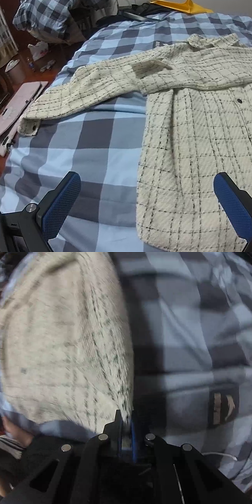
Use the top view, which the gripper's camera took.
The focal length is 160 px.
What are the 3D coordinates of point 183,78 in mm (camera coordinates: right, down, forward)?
(145, -124, 379)

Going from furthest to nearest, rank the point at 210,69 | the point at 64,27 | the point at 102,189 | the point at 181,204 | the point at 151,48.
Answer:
the point at 64,27, the point at 151,48, the point at 210,69, the point at 102,189, the point at 181,204

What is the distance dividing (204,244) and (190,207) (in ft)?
0.232

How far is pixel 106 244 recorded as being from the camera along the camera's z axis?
0.218 m

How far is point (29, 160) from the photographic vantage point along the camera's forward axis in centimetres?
34.6

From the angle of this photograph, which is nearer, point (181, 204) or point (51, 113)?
point (181, 204)

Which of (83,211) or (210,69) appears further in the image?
(210,69)

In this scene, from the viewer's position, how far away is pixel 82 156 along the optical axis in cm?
33.1

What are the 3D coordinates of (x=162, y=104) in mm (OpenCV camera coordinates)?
(75, -44, 325)

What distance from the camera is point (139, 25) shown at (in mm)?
727

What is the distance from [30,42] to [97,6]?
1.583 meters

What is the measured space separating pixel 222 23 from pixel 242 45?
316mm

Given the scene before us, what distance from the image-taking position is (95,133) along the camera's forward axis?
1.185ft

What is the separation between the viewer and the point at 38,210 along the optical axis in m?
0.068

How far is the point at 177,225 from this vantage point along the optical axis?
0.206 meters

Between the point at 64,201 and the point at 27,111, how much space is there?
424 millimetres

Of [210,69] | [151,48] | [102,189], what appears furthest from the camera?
[151,48]

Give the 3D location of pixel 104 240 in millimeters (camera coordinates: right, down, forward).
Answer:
(-45, 197, 223)

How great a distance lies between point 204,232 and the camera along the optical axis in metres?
0.185

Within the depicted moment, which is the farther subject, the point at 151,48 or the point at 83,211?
the point at 151,48

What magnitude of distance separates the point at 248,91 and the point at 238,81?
40mm

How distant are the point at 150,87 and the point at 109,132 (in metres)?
0.144

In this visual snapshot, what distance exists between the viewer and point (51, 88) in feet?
1.588
